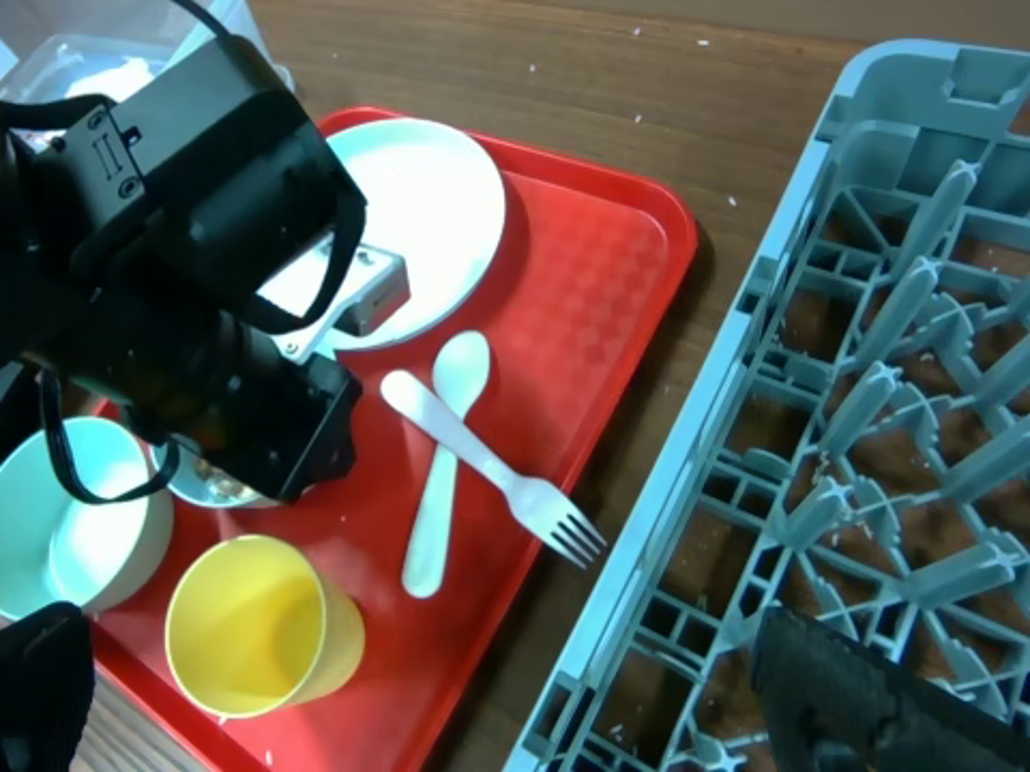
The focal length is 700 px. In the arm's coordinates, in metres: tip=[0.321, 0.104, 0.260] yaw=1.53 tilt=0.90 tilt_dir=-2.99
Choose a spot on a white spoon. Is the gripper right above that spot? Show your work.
White spoon: pixel (464, 354)
Spot straight below the gripper: (533, 691)
Error right in the image ≈ -0.039 m
Error up in the image ≈ 0.187 m
Image right, in the arm's axes = (cos(yaw), sin(yaw)) = (cos(1.53), sin(1.53)) = (0.041, 0.999)
Image up, in the arm's axes = (-sin(yaw), cos(yaw)) = (-0.999, 0.041)
Move = error right × image right + error up × image up = -0.039 × (0.041, 0.999) + 0.187 × (-0.999, 0.041) = (-0.188, -0.031) m
New position = tip + move = (0.321, 0.104) + (-0.188, -0.031) = (0.133, 0.073) m
Distance to move = √((-0.188)² + (-0.031)²) = 0.191 m
Lined up (within 0.02 m)? 0.191 ≥ 0.02, so no
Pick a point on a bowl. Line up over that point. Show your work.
Bowl: pixel (59, 547)
Spot straight below the gripper: (533, 691)
Error right in the image ≈ -0.300 m
Error up in the image ≈ 0.085 m
Image right, in the arm's axes = (cos(yaw), sin(yaw)) = (cos(1.53), sin(1.53)) = (0.041, 0.999)
Image up, in the arm's axes = (-sin(yaw), cos(yaw)) = (-0.999, 0.041)
Move = error right × image right + error up × image up = -0.300 × (0.041, 0.999) + 0.085 × (-0.999, 0.041) = (-0.097, -0.296) m
New position = tip + move = (0.321, 0.104) + (-0.097, -0.296) = (0.224, -0.192) m
Distance to move = √((-0.097)² + (-0.296)²) = 0.311 m
Lined up to begin with (within 0.02 m)? 0.311 ≥ 0.02, so no
